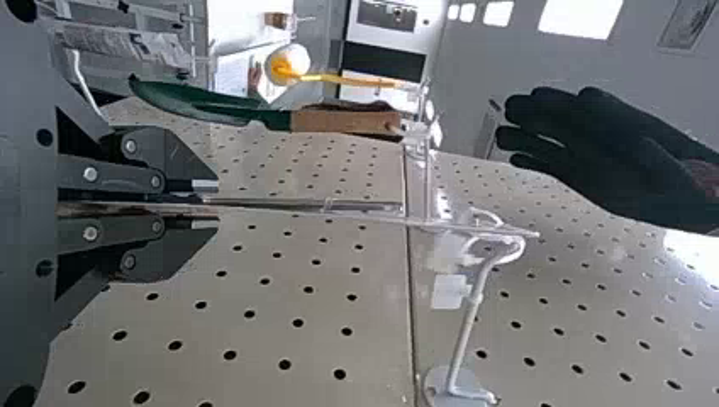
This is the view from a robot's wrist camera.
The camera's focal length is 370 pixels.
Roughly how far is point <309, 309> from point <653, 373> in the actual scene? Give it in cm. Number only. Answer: 21.5
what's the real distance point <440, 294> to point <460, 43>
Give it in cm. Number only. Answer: 412.5
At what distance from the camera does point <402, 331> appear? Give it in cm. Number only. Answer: 22.5
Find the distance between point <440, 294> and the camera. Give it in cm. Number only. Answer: 15.6
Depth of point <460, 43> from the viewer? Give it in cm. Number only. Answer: 379.9
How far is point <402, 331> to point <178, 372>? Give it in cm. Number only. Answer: 12.3
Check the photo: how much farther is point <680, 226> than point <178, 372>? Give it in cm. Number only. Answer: 11.4
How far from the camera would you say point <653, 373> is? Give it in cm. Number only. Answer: 22.4
